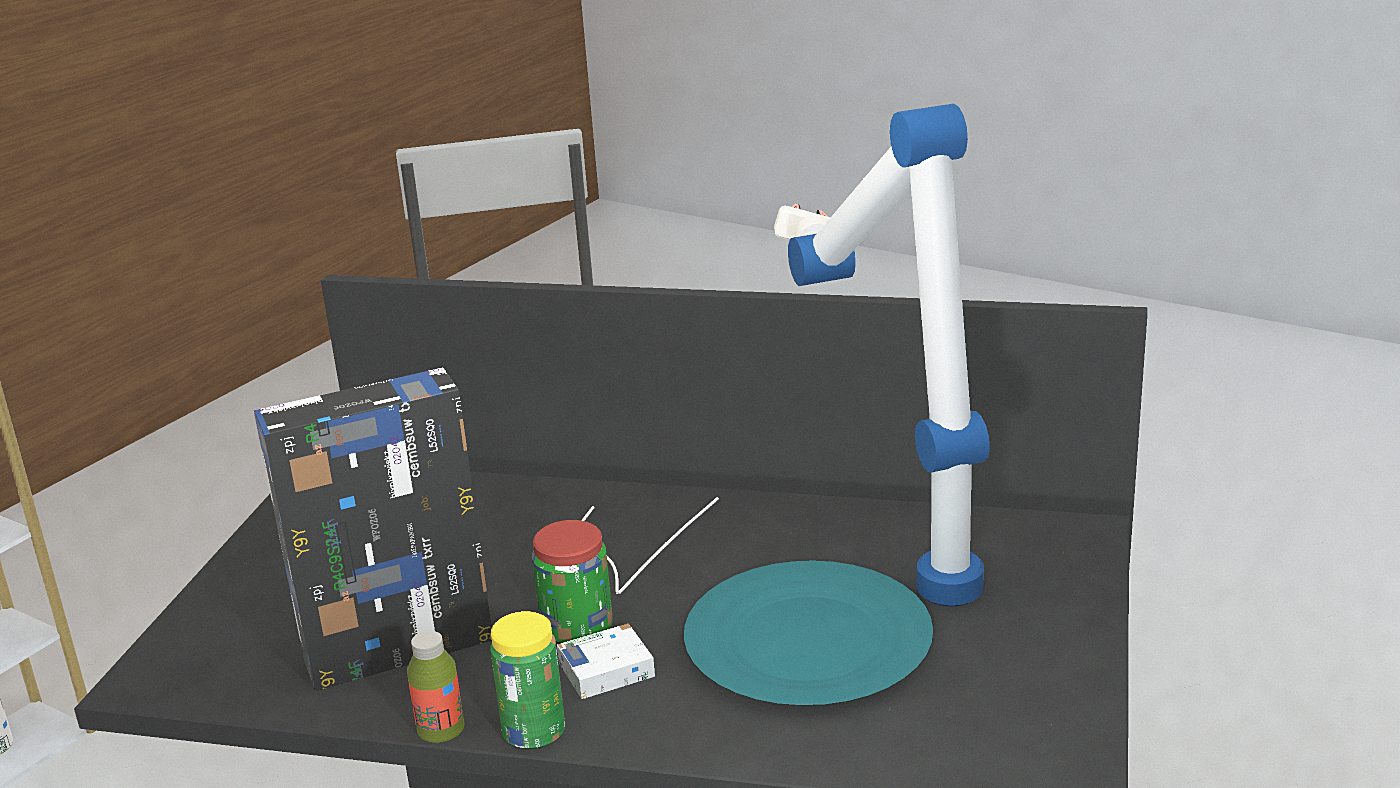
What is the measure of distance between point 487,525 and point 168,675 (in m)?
0.417

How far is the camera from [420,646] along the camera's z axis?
1.583m

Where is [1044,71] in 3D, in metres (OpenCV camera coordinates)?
(0.984, -0.922, 4.665)

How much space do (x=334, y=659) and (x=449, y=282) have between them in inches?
25.62

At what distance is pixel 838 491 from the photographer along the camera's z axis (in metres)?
2.184

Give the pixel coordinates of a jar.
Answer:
(527, 680)

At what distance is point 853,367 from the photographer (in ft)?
6.875

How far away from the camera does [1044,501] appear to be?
2.119m

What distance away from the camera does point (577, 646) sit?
1.708 m

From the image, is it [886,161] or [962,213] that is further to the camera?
[962,213]

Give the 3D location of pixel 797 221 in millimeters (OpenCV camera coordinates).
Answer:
(115, -204, 1933)

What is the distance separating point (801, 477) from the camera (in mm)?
2188

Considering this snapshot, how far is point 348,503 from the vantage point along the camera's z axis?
5.363ft

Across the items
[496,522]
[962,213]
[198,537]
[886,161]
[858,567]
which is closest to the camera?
[886,161]

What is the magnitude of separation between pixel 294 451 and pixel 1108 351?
99.4 centimetres

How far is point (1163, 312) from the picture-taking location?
4.678 m

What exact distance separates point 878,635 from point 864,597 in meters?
0.067

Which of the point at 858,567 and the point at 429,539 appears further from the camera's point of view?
the point at 858,567

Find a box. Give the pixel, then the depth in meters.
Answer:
(376,523), 1.656 meters
